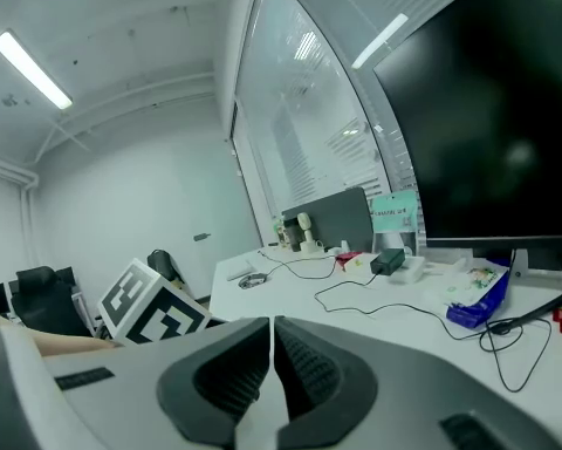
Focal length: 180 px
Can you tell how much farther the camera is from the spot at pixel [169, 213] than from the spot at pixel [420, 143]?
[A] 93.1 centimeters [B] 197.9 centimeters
B
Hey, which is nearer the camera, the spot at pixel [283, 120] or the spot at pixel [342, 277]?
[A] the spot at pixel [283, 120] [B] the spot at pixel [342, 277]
B
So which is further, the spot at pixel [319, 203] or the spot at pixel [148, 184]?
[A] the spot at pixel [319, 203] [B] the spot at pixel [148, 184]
B
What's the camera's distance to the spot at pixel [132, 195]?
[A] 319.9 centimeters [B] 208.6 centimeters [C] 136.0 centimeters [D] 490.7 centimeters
B
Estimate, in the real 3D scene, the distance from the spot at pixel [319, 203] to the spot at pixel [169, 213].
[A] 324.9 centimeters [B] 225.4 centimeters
B
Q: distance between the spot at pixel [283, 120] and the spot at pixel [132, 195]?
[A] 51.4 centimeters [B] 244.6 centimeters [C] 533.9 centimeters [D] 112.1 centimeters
B
